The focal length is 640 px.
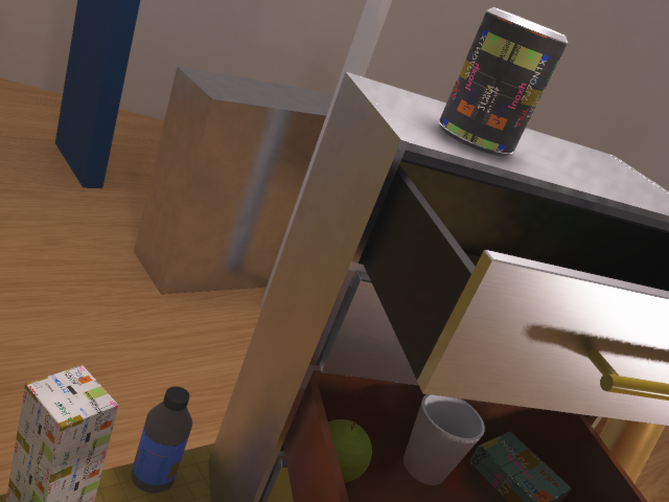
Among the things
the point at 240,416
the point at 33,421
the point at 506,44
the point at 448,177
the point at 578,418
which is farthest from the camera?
the point at 240,416

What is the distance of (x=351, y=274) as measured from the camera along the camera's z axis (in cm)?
55.2

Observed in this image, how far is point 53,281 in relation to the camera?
2218mm

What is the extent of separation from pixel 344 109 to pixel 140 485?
1.805 ft

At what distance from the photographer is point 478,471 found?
0.717 metres

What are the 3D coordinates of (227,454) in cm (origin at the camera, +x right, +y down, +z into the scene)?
(-13.7, 26.0, 81.4)

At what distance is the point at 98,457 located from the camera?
0.710 meters

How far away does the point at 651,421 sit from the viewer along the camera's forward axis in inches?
18.80

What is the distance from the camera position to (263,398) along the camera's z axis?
0.709 meters

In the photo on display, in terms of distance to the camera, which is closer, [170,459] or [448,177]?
[448,177]

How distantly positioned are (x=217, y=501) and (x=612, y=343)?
57.3 centimetres

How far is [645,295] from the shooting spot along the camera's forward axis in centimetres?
40.8

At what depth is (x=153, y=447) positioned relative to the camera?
79.5cm

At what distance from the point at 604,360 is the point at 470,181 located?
0.214 m

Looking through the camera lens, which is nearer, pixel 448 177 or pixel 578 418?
pixel 448 177

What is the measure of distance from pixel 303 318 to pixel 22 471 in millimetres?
368

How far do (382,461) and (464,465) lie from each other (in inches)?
4.15

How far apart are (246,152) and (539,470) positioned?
1711 millimetres

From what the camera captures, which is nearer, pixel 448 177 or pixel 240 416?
pixel 448 177

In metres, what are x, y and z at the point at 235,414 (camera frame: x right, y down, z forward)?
(-0.126, 0.209, 0.813)

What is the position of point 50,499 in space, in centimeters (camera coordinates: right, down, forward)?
(-30.5, 26.7, 68.5)

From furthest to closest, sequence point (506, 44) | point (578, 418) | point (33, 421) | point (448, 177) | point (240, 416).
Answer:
point (240, 416), point (578, 418), point (33, 421), point (448, 177), point (506, 44)

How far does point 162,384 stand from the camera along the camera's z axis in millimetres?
1965
